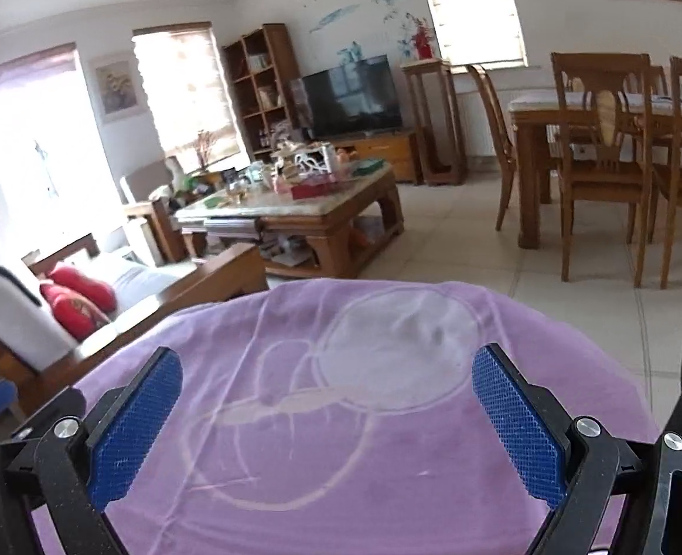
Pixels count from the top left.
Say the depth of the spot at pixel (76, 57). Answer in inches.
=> 96.0 in
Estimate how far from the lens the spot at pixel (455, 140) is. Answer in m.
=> 3.056 m
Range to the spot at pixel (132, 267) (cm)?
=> 200.3 cm
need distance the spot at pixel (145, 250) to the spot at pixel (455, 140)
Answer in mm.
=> 3025 mm
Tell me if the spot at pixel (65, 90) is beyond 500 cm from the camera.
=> nope
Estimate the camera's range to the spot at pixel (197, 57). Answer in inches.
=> 142.8 in
